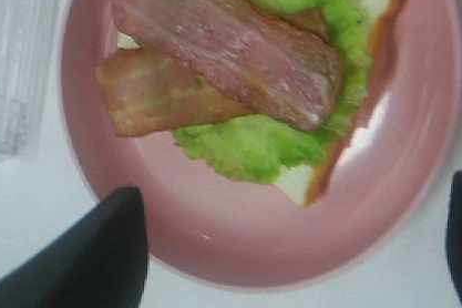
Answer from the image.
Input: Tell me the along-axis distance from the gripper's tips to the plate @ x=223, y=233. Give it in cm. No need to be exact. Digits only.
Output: 14
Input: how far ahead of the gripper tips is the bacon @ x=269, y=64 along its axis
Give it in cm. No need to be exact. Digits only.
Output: 13
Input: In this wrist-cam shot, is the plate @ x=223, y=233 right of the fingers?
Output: No
